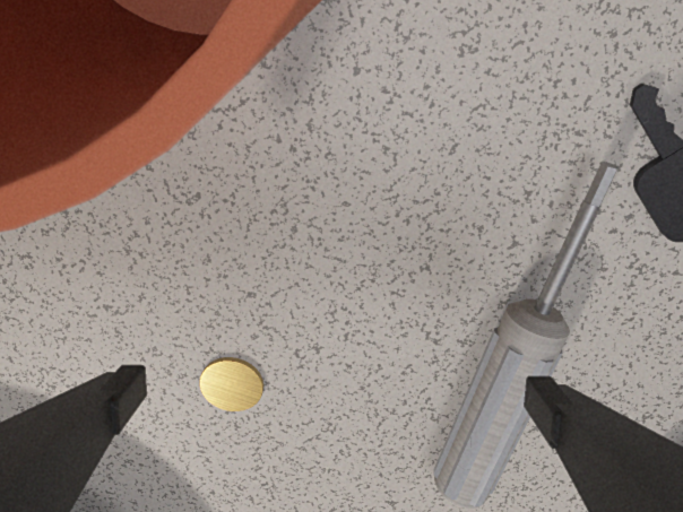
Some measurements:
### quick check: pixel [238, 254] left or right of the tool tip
Easy: left.

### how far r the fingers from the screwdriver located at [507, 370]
It's 5.7 cm.

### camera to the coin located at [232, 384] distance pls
Around 18.9 cm.

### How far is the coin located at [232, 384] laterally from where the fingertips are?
That's 3.2 cm left.

